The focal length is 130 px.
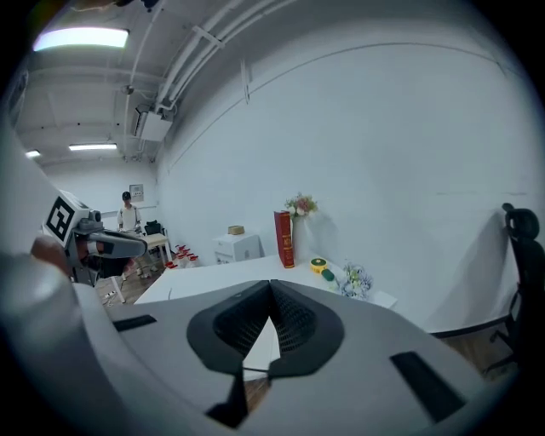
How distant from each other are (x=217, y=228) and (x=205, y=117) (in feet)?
5.18

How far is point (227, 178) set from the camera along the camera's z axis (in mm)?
1272

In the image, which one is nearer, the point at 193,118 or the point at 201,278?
the point at 201,278

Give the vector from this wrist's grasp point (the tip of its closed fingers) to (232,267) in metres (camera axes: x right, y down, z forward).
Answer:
(-0.203, 0.237, 0.553)

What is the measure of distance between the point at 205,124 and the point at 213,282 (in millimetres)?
1923

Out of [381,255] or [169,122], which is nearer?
[381,255]

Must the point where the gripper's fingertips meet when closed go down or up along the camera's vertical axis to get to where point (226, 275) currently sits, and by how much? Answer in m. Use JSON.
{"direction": "down", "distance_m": 0.246}

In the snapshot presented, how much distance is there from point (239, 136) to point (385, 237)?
1.40m

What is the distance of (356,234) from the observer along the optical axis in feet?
2.20

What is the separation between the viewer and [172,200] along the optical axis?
2.54 m

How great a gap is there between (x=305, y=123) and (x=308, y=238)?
0.79m

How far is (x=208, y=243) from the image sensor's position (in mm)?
1691

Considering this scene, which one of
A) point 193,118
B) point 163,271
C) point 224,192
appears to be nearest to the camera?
point 224,192

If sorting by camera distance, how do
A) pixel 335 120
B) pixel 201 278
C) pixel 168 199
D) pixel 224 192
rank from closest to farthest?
pixel 201 278, pixel 335 120, pixel 224 192, pixel 168 199

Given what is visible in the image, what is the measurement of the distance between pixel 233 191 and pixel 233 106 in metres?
0.95

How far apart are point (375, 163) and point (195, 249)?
2562 millimetres

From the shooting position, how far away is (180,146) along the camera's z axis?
2.04m

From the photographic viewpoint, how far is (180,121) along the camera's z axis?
2.04 m

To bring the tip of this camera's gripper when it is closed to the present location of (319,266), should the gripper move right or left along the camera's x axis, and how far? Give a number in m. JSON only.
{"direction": "right", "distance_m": 0.219}

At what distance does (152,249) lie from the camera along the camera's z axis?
322.4 centimetres

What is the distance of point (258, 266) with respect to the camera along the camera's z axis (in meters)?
0.65

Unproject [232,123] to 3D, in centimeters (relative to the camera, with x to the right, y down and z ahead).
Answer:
(-38.9, -96.0, 114.3)

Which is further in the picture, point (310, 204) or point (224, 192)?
point (224, 192)

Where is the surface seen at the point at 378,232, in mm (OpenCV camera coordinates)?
(612, 101, 596)

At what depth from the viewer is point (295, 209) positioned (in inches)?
25.18

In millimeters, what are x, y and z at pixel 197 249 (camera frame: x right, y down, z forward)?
(-1219, 590, 1962)

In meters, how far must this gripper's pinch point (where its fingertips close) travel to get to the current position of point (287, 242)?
0.49
